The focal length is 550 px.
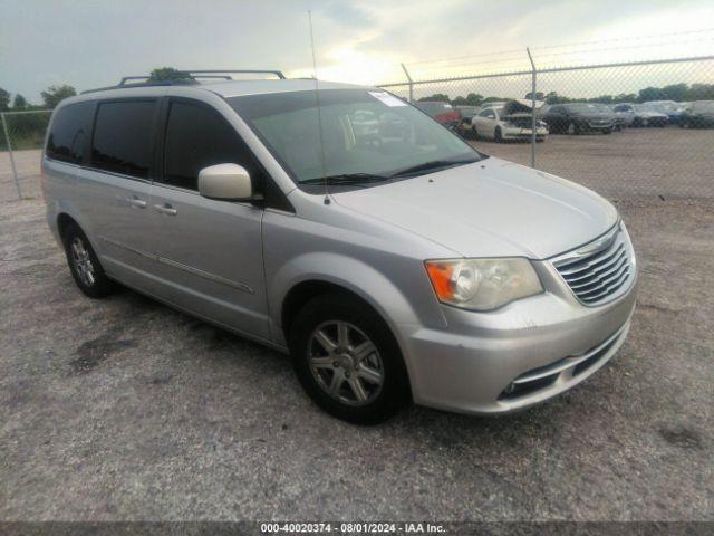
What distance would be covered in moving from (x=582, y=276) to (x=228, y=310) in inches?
79.0

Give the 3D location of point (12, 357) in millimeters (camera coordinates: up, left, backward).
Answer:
(-627, 2402, -3848)

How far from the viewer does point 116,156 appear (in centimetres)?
404

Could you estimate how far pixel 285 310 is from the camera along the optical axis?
295 cm

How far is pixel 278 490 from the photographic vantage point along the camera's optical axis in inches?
95.4

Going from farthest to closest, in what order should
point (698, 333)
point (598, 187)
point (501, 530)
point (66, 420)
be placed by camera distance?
point (598, 187) > point (698, 333) > point (66, 420) > point (501, 530)

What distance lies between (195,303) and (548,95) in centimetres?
694

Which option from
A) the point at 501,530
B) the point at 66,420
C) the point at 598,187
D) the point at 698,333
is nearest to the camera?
the point at 501,530

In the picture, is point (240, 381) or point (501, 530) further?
point (240, 381)

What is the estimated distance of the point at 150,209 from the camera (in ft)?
11.9

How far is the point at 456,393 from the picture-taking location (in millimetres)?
2375

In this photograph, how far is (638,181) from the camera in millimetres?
10430

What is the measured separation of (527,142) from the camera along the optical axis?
39.3ft

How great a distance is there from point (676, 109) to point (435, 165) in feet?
25.4

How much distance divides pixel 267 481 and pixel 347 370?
0.63 metres

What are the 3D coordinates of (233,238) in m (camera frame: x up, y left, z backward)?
(0.17, 0.69, -3.09)

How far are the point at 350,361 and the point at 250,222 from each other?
929 mm

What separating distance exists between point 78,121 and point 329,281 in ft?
10.6

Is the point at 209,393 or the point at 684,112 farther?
the point at 684,112

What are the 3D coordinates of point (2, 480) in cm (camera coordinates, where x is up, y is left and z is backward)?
(-100, 166, -258)

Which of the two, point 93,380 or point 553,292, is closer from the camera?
point 553,292

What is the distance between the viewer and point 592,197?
3.22 metres

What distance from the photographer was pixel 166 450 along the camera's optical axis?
2.73 meters
